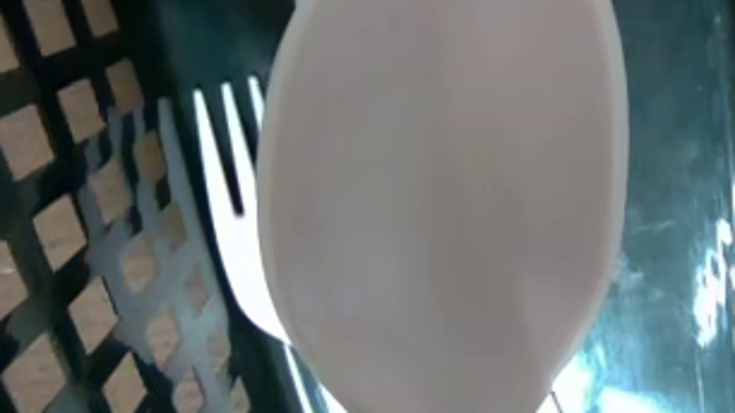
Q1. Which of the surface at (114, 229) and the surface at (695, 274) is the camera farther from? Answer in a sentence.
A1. The surface at (695, 274) is the farther one.

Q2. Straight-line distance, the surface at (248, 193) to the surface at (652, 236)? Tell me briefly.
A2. Straight line: 7.9 centimeters.

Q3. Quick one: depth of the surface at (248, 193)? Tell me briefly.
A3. 15.1 centimeters or so.

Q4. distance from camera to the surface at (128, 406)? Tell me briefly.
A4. Somewhere near 11.3 centimeters.

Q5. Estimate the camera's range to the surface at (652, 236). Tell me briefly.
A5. 15.0 centimeters or so.

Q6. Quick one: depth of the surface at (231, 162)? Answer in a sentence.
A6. The camera is 14.9 centimeters from the surface at (231, 162).

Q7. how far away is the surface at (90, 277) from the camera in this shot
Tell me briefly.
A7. 11.0 centimeters from the camera.

